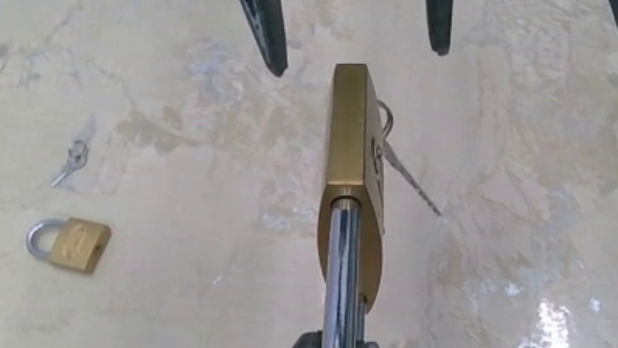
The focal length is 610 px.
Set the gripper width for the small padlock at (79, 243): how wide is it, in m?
roughly 0.036m
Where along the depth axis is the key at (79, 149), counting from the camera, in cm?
The camera is 47.8cm from the key at (79, 149).
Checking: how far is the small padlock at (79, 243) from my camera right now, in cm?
Estimated at 42.8cm.
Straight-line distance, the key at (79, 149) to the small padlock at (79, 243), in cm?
Around 9.4cm, point to point.
